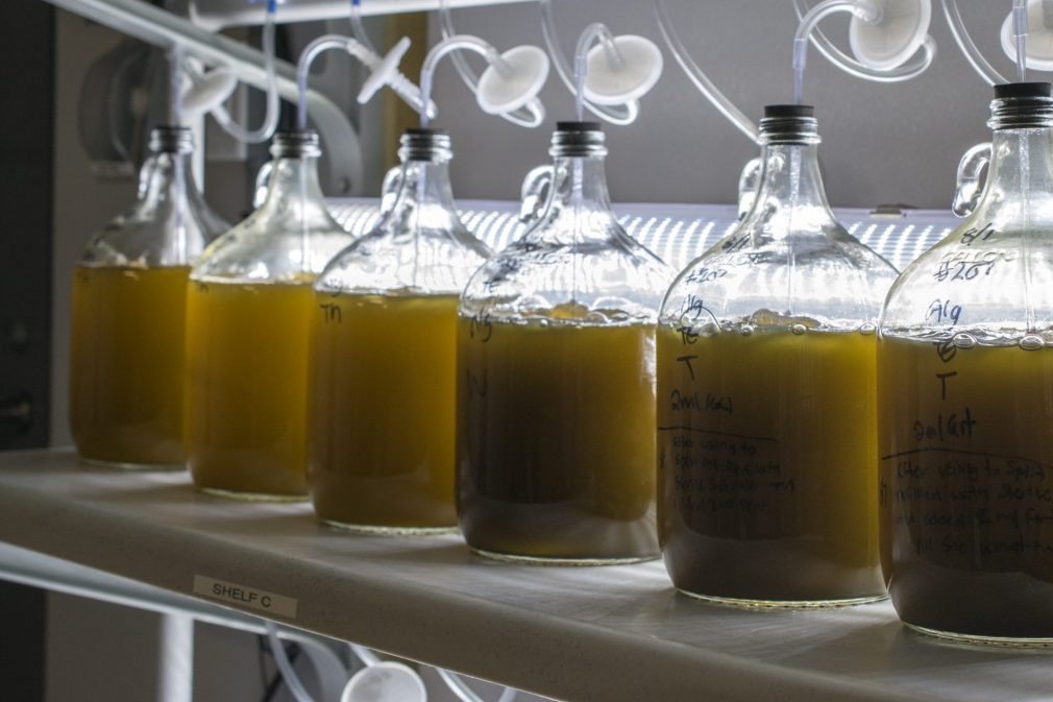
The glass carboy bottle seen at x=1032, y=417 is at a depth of 120 centimeters.
